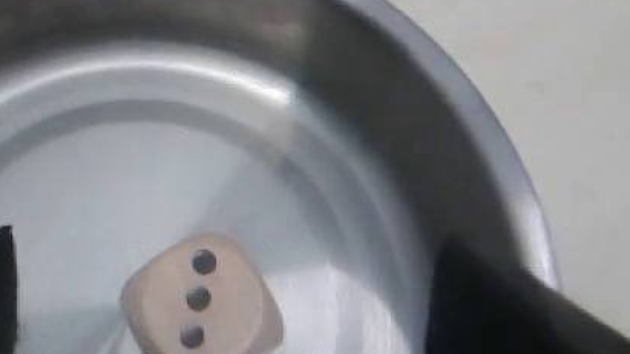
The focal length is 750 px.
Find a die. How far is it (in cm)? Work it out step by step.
Location: (201, 310)
Endpoints: (144, 353), (260, 275)
Apparent span = sqrt((260 - 144)^2 + (353 - 275)^2) = 140 px
Physical span ≈ 3.0 cm
Depth = focal length * physical span / apparent span = 750 * 3.0 / 140 = 16.1 cm
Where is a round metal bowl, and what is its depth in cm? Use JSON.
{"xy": [112, 88], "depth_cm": 22.0}
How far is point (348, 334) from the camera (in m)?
0.191
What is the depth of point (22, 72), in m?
0.215
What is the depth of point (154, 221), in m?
0.203
